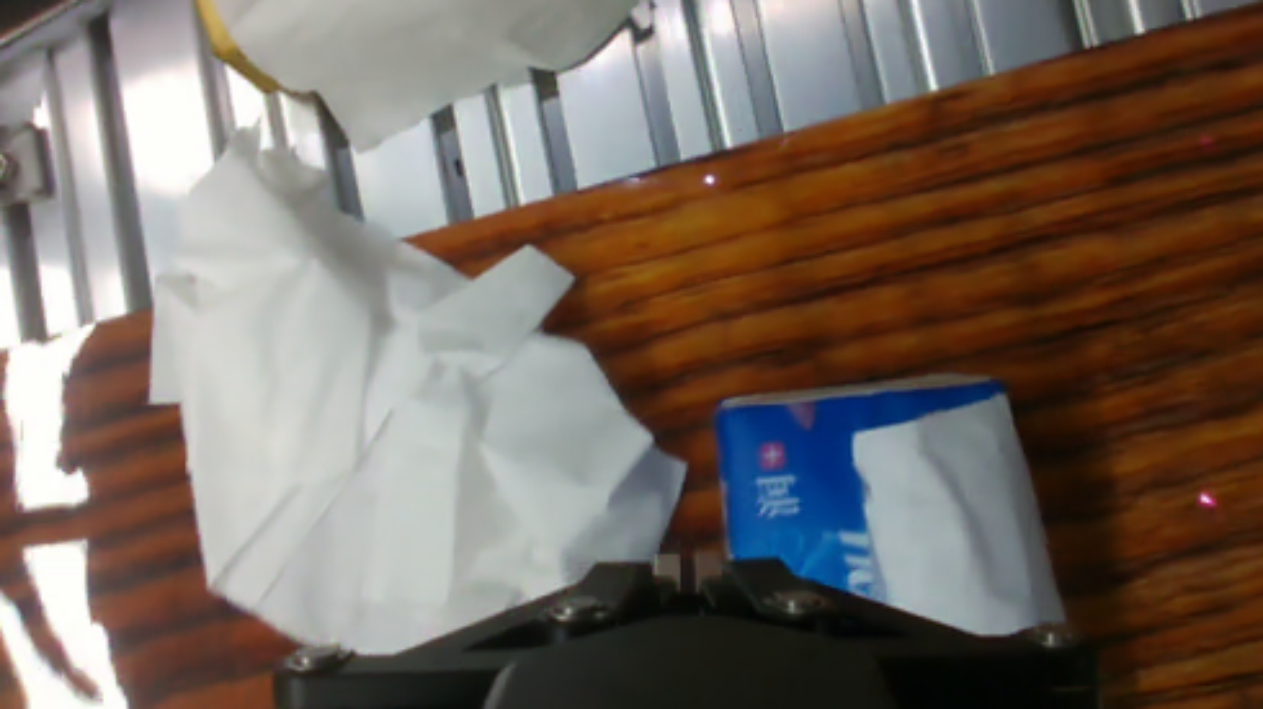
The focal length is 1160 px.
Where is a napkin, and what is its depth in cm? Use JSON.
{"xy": [429, 467], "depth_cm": 38.6}
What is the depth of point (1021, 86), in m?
0.434
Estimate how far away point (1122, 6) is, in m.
0.437
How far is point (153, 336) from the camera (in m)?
0.421
